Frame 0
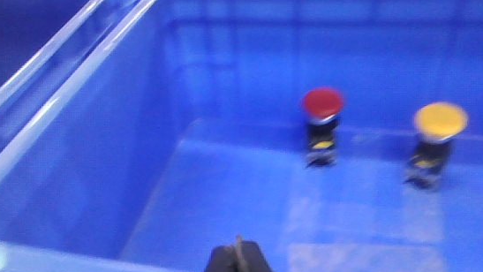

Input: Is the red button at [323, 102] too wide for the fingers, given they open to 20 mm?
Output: Yes.
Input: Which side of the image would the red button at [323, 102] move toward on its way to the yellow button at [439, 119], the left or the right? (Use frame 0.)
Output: right
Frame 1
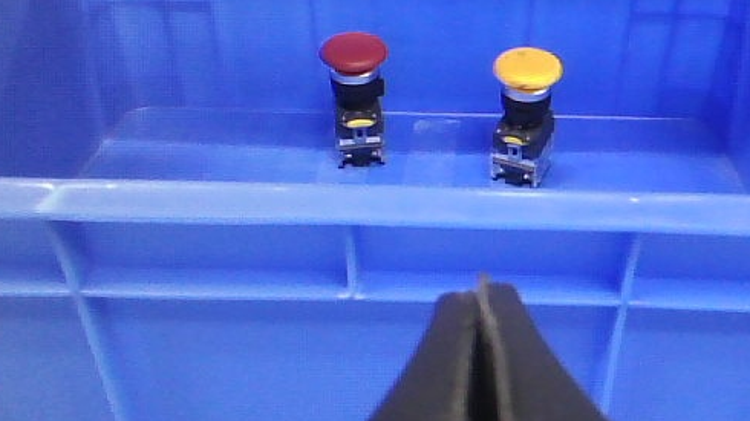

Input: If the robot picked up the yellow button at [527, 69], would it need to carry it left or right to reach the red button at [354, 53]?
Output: left
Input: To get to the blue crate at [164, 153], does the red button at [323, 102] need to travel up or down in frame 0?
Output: down
